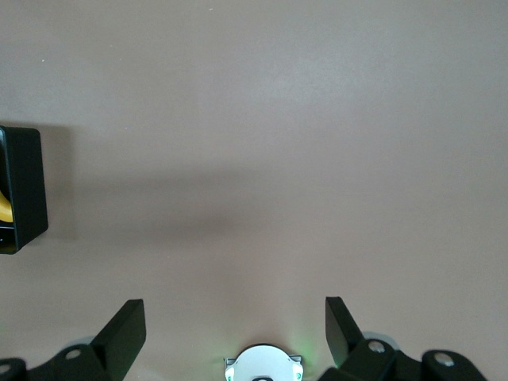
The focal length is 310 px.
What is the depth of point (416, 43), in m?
0.574
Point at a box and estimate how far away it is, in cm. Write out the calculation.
Location: (20, 190)
Edges: (24, 128), (24, 246)
Size in pixels = 246 − 128 = 118 px
True size ≈ 22.5 cm
Distance = focal length × true size ÷ size in pixels = 310 × 22.5 ÷ 118 = 59.1 cm
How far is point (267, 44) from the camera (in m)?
0.579
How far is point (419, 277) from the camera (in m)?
0.687
